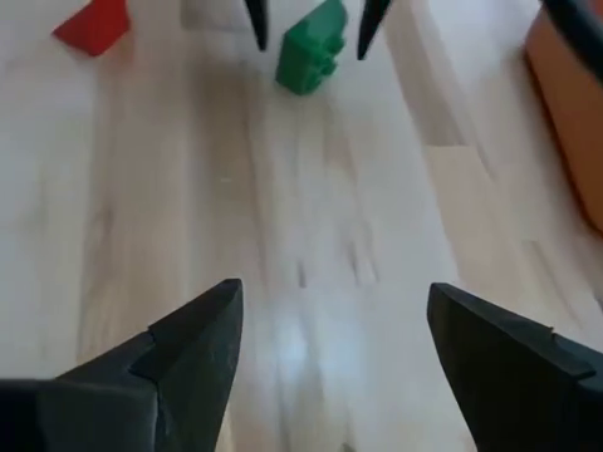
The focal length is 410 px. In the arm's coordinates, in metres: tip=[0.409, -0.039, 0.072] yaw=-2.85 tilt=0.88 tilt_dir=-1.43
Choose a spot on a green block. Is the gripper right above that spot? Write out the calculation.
Green block: at (309, 50)
Where the gripper would land: (292, 354)
Error right in the image: about 0.000 m
Error up in the image: about 0.144 m
Image right, in the arm's axes = (cos(yaw), sin(yaw)) = (cos(-2.85), sin(-2.85)) = (-0.958, -0.287)
Image up, in the arm's axes = (-sin(yaw), cos(yaw)) = (0.287, -0.958)
Move = error right * image right + error up * image up = 0.000 * (-0.958, -0.287) + 0.144 * (0.287, -0.958) = (0.041, -0.138) m
New position = tip + move = (0.409, -0.039) + (0.041, -0.138) = (0.450, -0.177) m
Length of the move = sqrt(0.041^2 + (-0.138)^2) = 0.144 m
Lined up (within 0.02 m)? 0.144 >= 0.02, so no
